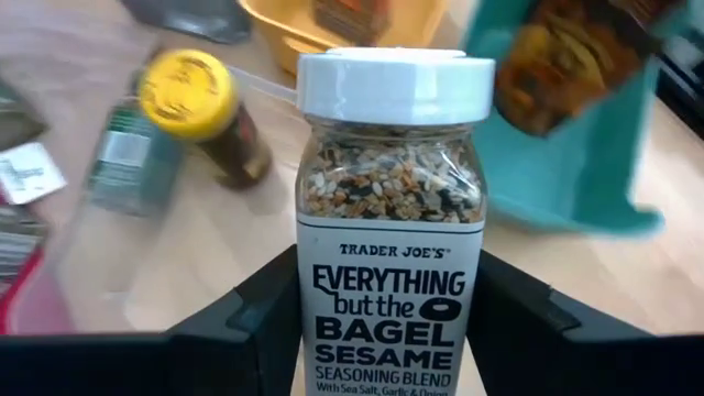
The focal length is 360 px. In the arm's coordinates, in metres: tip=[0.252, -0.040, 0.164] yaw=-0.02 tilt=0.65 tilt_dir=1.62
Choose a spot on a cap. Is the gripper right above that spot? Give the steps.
Cap: at (393, 85)
Where the gripper would land: (385, 257)
Offset right in the image ~ 0.000 m
Offset up in the image ~ 0.024 m
Image right, in the arm's axes = (cos(yaw), sin(yaw)) = (cos(-0.02), sin(-0.02)) = (1.000, -0.020)
Image up, in the arm's axes = (-sin(yaw), cos(yaw)) = (0.020, 1.000)
Move = offset right * image right + offset up * image up = 0.000 * (1.000, -0.020) + 0.024 * (0.020, 1.000) = (0.000, 0.024) m
New position = tip + move = (0.252, -0.040) + (0.000, 0.024) = (0.252, -0.016) m
Distance to move = sqrt(0.000**2 + 0.024**2) = 0.024 m
Lined up (within 0.02 m)? 0.024 >= 0.02, so no
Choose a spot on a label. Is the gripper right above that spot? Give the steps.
Label: at (317, 329)
Where the gripper would land: (385, 257)
Offset right in the image ~ -0.018 m
Offset up in the image ~ -0.019 m
Image right, in the arm's axes = (cos(yaw), sin(yaw)) = (cos(-0.02), sin(-0.02)) = (1.000, -0.020)
Image up, in the arm's axes = (-sin(yaw), cos(yaw)) = (0.020, 1.000)
Move = offset right * image right + offset up * image up = -0.018 * (1.000, -0.020) + (-0.019) * (0.020, 1.000) = (-0.018, -0.019) m
New position = tip + move = (0.252, -0.040) + (-0.018, -0.019) = (0.234, -0.059) m
Distance to move = sqrt((-0.018)**2 + (-0.019)**2) = 0.026 m
Lined up (within 0.02 m)? 0.026 >= 0.02, so no
